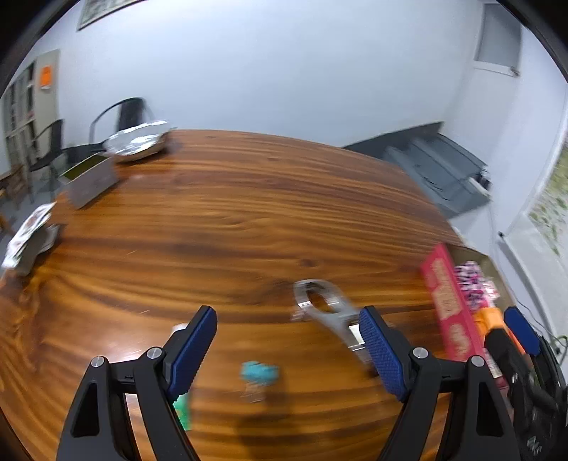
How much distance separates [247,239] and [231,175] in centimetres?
18.1

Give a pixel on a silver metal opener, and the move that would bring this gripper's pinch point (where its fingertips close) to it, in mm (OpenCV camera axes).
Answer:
[327,305], offset (44, 27, 102)

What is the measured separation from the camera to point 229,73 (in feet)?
4.09

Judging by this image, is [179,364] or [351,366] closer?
[179,364]

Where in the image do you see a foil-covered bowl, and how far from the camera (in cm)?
[137, 142], 45.5 cm

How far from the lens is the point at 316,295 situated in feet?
0.78

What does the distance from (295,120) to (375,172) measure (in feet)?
4.25

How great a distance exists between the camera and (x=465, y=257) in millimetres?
304

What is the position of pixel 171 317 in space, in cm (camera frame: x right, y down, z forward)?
(-11.5, 6.8, 18.8)

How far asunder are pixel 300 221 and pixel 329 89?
1.61 meters

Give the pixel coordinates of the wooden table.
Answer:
[231,220]

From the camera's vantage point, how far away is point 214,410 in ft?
0.45

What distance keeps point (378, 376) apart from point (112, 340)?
0.890ft

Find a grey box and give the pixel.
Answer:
(92, 184)

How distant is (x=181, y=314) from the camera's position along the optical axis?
0.19 meters

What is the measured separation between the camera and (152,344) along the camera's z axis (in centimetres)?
16.4

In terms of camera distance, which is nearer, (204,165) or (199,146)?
(204,165)

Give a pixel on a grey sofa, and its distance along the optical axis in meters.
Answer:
[440,170], 1.238 meters

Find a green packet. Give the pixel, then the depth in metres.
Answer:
(183, 408), 0.132 metres

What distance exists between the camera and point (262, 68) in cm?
123.1

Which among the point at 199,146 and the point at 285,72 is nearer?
the point at 199,146

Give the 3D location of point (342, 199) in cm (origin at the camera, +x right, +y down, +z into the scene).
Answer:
(10.9, -9.8, 41.0)

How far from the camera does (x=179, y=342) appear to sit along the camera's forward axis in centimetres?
7.7
